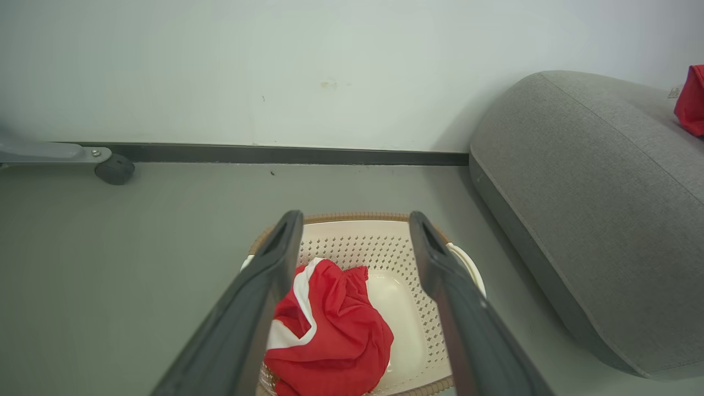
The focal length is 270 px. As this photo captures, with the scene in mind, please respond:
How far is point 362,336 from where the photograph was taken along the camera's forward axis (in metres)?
0.390

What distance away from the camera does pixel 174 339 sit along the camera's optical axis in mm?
371

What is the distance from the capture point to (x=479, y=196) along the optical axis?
702 millimetres

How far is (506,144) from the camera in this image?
542 mm

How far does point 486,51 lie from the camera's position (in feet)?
1.731

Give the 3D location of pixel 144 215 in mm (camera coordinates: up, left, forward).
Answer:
(-8, 393, 482)

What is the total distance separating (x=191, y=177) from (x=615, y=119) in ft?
2.560

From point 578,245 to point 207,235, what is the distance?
25.15 inches

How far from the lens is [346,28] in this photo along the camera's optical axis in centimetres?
45.0

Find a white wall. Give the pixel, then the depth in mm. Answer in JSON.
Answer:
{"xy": [275, 66], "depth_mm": 476}

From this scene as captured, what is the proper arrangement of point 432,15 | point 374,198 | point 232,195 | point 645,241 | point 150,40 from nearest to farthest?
point 645,241
point 150,40
point 432,15
point 232,195
point 374,198

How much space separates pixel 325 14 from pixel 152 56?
0.972 ft

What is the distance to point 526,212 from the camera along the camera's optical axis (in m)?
0.506

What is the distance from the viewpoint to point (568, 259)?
0.433 m

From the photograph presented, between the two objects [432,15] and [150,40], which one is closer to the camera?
[150,40]

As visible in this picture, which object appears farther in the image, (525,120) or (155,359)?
(525,120)

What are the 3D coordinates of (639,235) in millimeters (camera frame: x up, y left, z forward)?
(-34, -392, 345)

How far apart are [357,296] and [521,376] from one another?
0.388m
